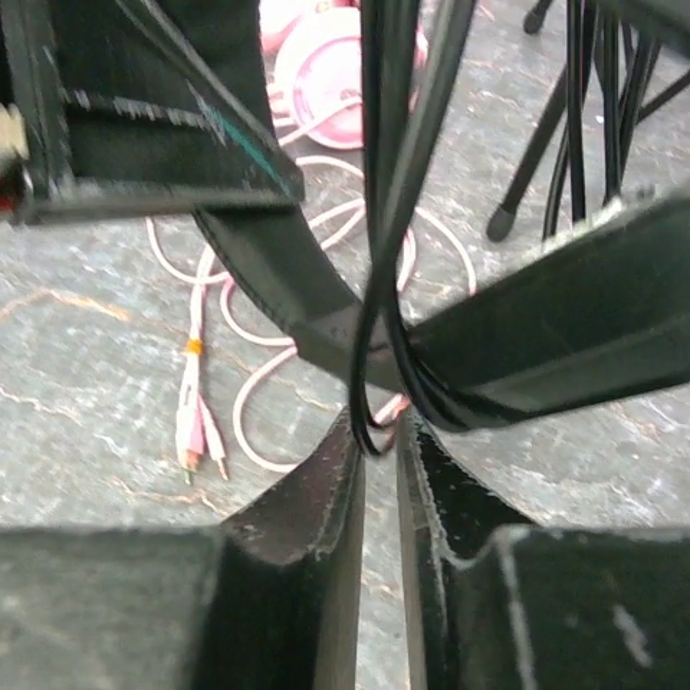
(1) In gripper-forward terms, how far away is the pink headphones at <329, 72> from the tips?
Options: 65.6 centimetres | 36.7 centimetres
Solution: 36.7 centimetres
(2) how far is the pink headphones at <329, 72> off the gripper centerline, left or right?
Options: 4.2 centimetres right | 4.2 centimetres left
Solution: 4.2 centimetres left
